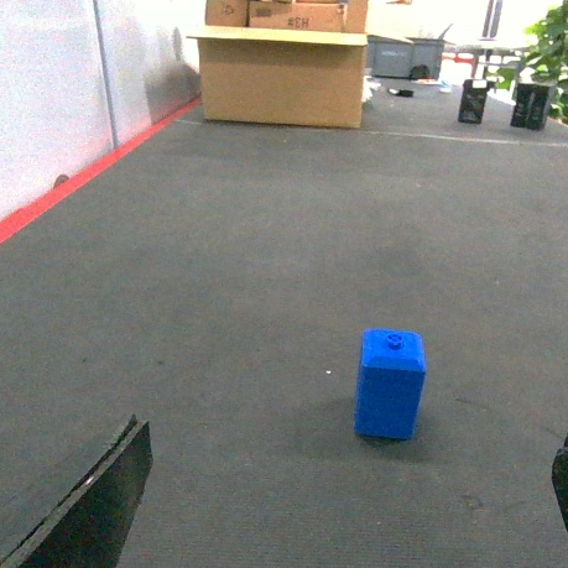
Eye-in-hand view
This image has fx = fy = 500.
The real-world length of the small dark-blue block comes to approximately 8cm.
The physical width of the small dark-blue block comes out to 4cm.
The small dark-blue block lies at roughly 34cm from the camera.
